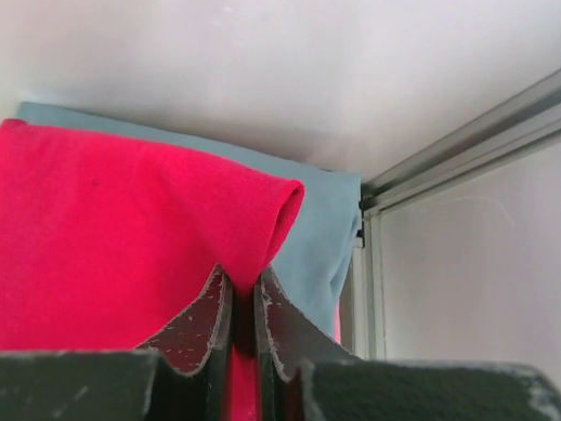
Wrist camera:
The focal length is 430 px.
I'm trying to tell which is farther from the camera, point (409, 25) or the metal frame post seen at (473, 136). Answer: The metal frame post seen at (473, 136).
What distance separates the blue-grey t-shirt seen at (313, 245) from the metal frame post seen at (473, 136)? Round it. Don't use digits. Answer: Fifteen centimetres.
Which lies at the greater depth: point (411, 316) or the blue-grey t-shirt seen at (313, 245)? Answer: Point (411, 316).
